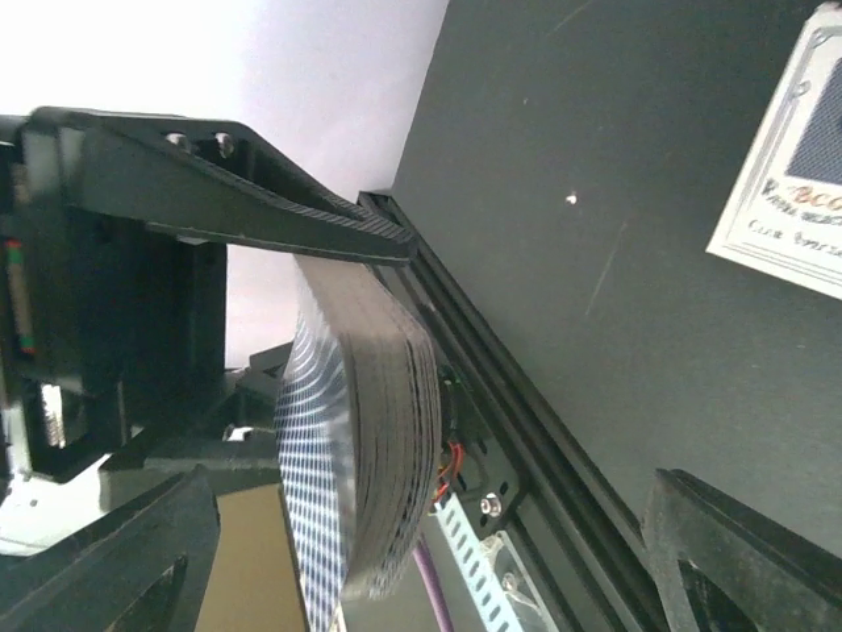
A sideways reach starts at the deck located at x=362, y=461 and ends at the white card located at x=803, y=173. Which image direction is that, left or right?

right

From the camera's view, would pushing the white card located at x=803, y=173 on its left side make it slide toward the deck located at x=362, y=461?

no

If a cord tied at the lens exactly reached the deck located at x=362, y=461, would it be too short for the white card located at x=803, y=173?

yes

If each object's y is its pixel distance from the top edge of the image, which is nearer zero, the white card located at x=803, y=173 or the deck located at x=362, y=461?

the white card

